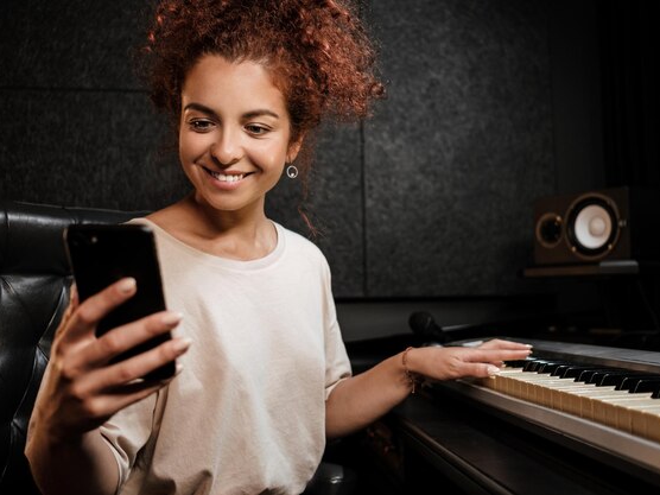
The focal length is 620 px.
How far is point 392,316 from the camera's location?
2.28 metres

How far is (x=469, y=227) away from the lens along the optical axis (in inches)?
90.1

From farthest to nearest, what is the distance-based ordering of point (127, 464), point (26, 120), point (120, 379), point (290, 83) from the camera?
point (26, 120), point (290, 83), point (127, 464), point (120, 379)

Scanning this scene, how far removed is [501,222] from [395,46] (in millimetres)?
750

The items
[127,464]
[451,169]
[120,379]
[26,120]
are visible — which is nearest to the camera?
[120,379]

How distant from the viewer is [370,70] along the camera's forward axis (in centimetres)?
157

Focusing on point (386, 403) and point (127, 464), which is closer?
point (127, 464)

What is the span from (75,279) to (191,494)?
517 millimetres

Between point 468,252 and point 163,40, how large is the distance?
1463 millimetres

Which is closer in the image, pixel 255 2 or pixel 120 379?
pixel 120 379

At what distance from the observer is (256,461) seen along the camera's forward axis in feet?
3.22

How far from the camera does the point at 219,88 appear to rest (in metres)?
0.94

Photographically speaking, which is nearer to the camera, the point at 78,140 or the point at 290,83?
the point at 290,83

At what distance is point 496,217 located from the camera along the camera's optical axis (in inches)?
90.5

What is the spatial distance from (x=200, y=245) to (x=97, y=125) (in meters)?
1.12

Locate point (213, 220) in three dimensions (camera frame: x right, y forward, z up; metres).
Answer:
(-0.20, 1.09, 0.05)

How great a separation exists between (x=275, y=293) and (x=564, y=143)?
1.68 m

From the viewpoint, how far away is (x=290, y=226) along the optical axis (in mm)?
2135

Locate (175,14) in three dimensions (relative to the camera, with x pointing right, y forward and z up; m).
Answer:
(-0.28, 1.13, 0.42)

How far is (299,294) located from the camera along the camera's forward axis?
115 centimetres

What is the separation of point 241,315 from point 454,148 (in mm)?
1465

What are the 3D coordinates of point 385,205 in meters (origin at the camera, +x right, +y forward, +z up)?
(0.20, 2.23, 0.15)

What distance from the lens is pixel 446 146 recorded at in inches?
89.5
